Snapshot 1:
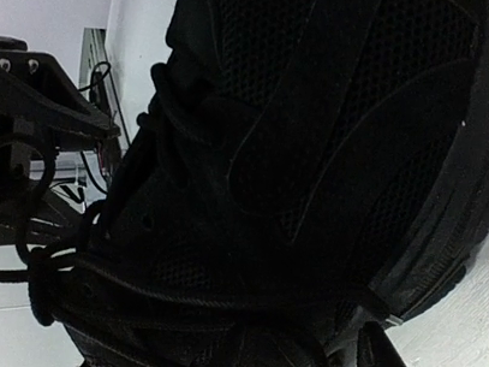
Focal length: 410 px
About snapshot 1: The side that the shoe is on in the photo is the right.
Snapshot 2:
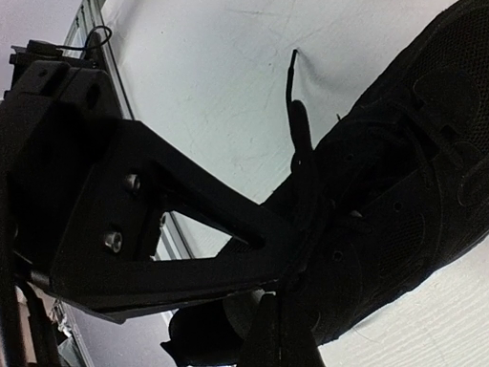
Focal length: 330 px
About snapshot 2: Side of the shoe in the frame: right.
